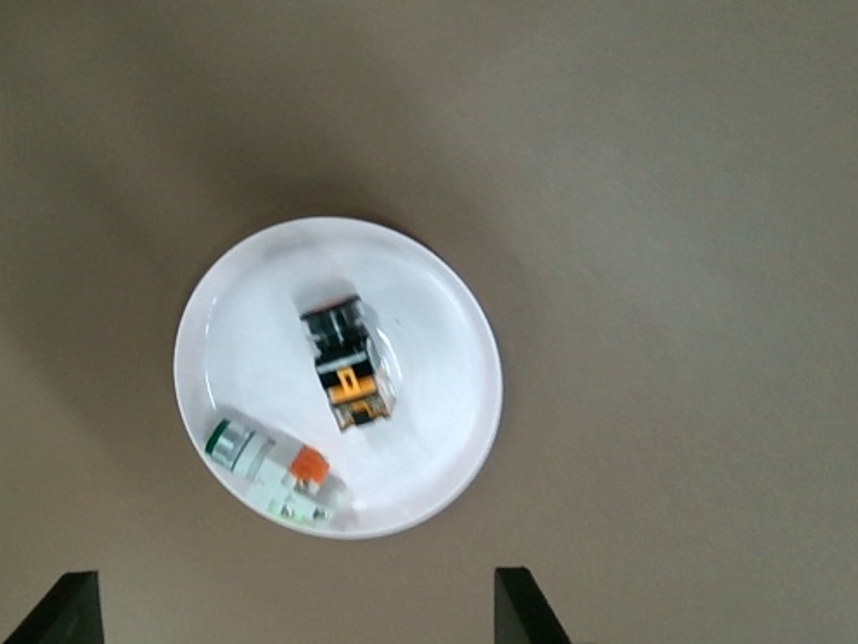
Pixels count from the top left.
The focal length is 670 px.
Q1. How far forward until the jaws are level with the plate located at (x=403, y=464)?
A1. It's 8.7 inches.

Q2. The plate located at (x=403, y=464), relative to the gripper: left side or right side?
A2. Hmm, right.

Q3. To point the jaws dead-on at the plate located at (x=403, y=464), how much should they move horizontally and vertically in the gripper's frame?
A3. Move 1.9 inches to the right and 1.6 inches down.

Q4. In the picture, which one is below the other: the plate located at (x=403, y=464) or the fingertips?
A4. In the picture, the fingertips are below the plate located at (x=403, y=464).

